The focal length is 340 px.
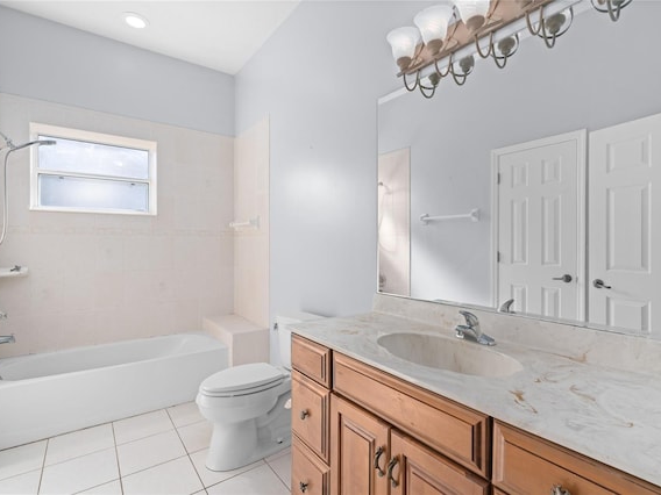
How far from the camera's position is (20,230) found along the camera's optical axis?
2.59 m

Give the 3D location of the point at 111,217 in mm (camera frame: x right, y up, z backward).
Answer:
(-1847, 251, -2939)

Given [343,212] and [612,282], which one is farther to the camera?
[343,212]

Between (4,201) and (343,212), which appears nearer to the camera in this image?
(343,212)

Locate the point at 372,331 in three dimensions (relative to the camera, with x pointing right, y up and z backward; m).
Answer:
(0.17, -0.33, -1.34)

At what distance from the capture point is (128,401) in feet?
8.06

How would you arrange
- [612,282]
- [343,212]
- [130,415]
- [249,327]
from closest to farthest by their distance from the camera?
[612,282] → [343,212] → [130,415] → [249,327]

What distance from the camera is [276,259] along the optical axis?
2.75 m

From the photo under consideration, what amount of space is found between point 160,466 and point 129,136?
8.36ft

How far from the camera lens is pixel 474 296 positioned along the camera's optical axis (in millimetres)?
1338

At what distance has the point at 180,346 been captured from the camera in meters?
3.07

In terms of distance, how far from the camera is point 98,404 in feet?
7.72

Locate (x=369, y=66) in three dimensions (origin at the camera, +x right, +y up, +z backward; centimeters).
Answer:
(21, 95, -181)

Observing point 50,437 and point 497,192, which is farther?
point 50,437

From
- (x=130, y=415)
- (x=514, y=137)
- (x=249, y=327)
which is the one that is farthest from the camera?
(x=249, y=327)

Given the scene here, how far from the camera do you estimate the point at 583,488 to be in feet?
1.87

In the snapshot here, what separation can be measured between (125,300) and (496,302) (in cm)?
295

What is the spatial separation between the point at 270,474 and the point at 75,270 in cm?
222

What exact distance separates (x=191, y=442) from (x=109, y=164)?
7.85ft

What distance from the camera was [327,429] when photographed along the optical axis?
4.00 feet

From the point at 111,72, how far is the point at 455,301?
10.7 feet

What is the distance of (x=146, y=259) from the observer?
3.08 meters

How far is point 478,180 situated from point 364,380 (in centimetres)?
86
